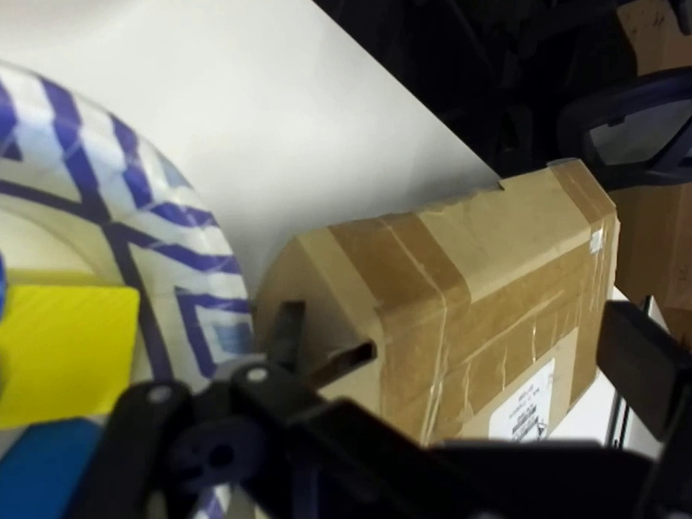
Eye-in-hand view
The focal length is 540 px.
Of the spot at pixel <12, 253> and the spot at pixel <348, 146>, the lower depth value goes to the spot at pixel <12, 253>.
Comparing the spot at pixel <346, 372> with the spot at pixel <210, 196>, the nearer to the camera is the spot at pixel <346, 372>.
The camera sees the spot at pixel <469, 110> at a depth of 60 inches.
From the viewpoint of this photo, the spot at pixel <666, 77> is 44 inches away.
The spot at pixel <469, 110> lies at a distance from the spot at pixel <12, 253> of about 59 inches.
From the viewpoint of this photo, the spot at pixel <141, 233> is 6 inches away.
